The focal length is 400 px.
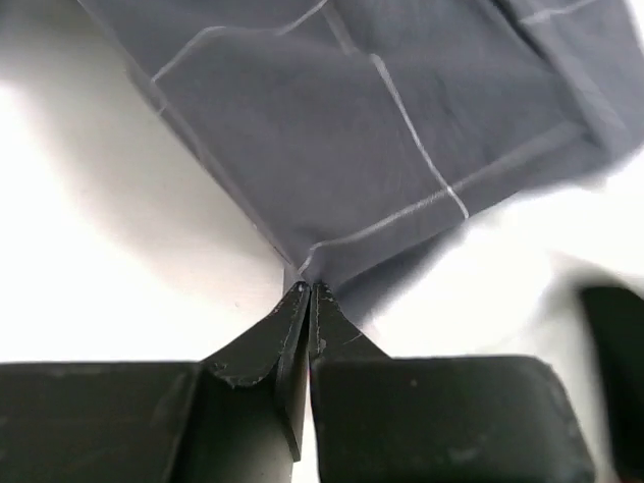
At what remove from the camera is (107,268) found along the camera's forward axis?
299mm

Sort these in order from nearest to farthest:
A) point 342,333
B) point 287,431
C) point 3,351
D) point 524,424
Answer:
1. point 524,424
2. point 287,431
3. point 342,333
4. point 3,351

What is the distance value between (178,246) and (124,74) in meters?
0.146

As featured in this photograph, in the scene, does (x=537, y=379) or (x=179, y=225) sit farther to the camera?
(x=179, y=225)

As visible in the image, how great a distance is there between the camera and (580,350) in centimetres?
38.8

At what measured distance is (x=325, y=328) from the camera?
9.7 cm

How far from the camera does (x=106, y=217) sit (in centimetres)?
30.3

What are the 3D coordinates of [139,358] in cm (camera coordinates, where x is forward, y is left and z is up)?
(29.5, 13.6, -8.7)

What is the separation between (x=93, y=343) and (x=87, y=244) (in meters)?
0.074

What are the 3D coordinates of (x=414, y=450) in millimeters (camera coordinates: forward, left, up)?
(29, -7, -15)

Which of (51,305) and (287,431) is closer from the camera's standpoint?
(287,431)

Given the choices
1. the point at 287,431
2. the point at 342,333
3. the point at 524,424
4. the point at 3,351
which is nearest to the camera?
the point at 524,424

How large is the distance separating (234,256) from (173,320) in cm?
6.8

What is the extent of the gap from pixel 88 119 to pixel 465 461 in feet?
1.176

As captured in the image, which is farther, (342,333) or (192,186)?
(192,186)

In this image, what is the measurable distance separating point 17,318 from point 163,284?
0.325ft

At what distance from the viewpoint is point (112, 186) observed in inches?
12.10

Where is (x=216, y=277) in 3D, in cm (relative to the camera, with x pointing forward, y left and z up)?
(31.8, 8.4, -2.9)

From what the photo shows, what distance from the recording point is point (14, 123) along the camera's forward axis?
0.297 meters

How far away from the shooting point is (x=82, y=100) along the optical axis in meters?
0.311

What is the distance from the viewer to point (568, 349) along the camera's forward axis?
38.4 cm

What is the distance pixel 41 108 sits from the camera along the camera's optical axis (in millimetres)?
303

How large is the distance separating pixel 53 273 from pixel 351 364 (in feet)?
1.062
